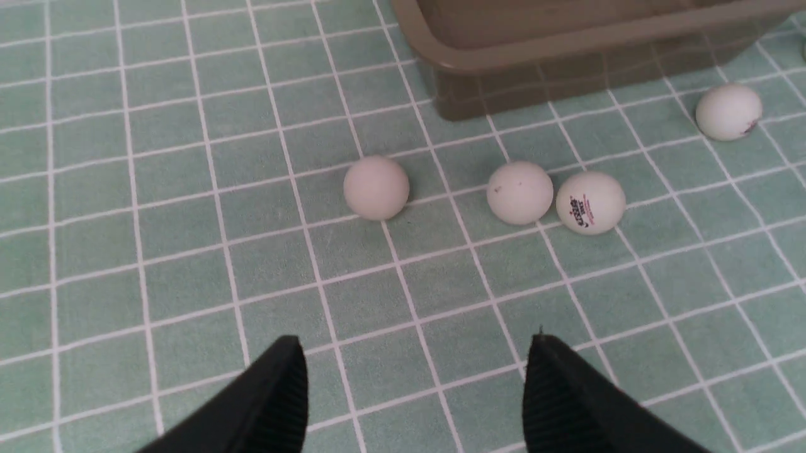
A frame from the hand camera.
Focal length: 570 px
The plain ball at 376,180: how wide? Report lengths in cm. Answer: about 3.9 centimetres
